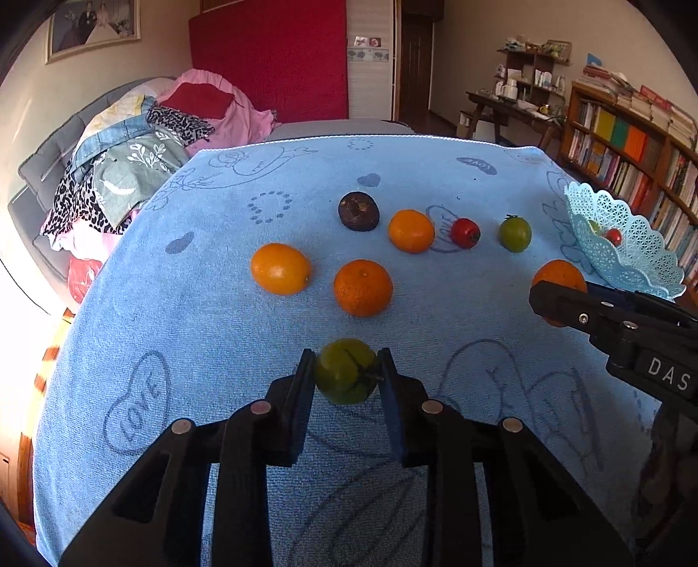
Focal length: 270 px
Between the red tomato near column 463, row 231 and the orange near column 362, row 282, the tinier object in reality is the red tomato.
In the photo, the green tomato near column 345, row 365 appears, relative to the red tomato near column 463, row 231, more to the left.
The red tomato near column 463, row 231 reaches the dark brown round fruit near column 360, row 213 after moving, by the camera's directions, 3.7 inches to the left, 0.7 inches up and 0.6 inches forward.
